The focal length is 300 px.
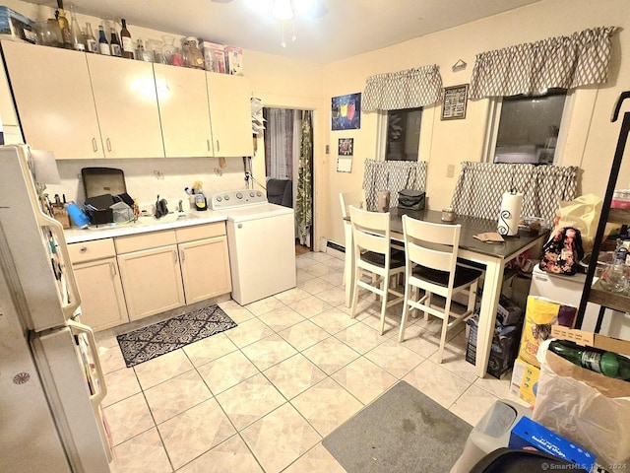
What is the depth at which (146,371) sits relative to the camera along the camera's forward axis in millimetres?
2127

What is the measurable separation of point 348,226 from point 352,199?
0.68 m

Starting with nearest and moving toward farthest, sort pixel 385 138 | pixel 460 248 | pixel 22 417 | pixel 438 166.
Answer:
1. pixel 22 417
2. pixel 460 248
3. pixel 438 166
4. pixel 385 138

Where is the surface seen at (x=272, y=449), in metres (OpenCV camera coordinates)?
(-0.23, 1.12, 1.56)

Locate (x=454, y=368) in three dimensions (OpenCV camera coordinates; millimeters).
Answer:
(1000, 943, 2131)

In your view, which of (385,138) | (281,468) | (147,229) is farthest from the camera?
(385,138)

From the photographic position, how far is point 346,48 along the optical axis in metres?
3.28

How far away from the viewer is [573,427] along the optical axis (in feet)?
3.16

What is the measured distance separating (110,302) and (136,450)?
1.22 metres

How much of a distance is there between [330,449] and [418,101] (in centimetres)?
300

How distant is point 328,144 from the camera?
414 centimetres

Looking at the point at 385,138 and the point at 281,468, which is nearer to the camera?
the point at 281,468

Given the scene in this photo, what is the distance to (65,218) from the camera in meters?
2.34

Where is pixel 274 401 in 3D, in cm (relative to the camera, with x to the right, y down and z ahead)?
(-26, 103, 186)

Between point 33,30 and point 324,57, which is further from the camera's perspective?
point 324,57

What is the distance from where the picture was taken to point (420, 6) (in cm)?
225

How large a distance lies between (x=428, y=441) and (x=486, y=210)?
6.45 feet

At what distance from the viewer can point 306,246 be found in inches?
191

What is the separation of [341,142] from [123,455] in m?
3.66

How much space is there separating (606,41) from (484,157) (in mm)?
1004

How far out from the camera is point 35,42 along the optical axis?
213 cm

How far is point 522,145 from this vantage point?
2521 mm

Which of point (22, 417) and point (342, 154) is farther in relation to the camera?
point (342, 154)
